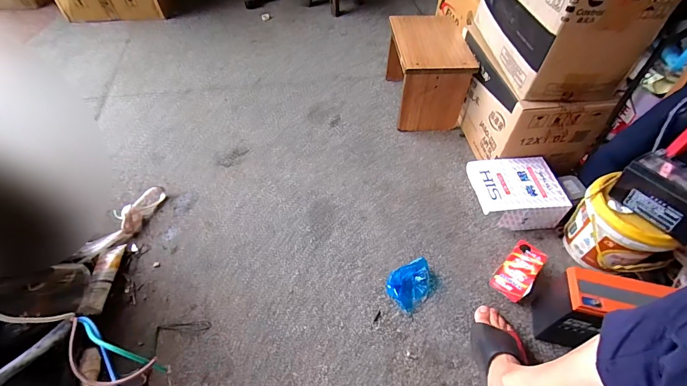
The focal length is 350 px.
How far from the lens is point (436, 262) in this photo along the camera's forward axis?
2.588 feet

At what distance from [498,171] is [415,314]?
400mm

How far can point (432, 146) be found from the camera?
1.02 m

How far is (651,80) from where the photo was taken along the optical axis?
0.71m

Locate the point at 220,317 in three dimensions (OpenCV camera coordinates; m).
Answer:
(-0.248, 0.252, 0.701)

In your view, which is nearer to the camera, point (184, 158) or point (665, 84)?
point (665, 84)

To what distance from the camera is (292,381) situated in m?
0.63

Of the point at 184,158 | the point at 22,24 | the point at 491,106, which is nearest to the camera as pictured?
the point at 491,106

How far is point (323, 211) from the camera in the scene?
34.43 inches

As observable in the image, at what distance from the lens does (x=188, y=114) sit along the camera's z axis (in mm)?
1099

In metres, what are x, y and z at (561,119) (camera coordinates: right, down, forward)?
(0.496, -0.168, 0.792)

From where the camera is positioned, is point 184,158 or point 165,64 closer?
point 184,158

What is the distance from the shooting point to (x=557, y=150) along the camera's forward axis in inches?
34.45

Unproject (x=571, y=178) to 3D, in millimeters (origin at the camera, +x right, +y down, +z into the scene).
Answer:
(590, -39, 902)

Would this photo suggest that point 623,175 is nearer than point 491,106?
Yes

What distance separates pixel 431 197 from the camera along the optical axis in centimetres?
91.4

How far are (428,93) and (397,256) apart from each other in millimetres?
471

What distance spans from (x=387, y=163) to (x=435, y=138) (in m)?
0.19

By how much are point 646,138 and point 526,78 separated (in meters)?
0.27

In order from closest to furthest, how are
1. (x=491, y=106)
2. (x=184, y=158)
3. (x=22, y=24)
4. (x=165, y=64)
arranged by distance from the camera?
(x=491, y=106) < (x=184, y=158) < (x=165, y=64) < (x=22, y=24)

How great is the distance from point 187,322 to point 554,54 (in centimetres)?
90.5

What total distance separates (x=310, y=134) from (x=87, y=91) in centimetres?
78.3

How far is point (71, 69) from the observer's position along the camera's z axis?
4.017 ft
